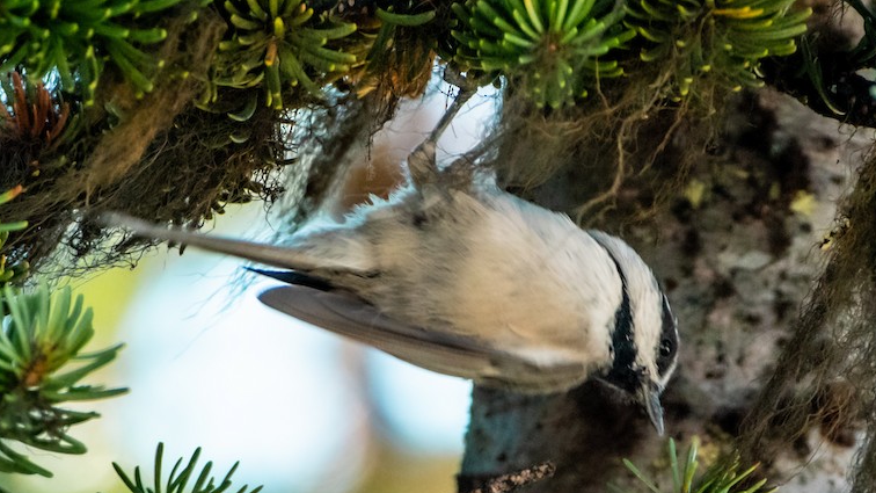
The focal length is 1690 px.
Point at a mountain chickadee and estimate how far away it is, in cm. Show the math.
Pixel: (471, 287)
Edges: (107, 216), (674, 333)
Size in pixels = √((674 − 107)² + (333 − 216)²) = 579 px
Real size ≈ 13.5 cm
Depth = focal length × real size ÷ size in pixels = 1690 × 13.5 ÷ 579 = 39.4 cm
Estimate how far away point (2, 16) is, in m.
0.259
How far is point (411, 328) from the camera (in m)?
0.401
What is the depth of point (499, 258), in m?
0.393
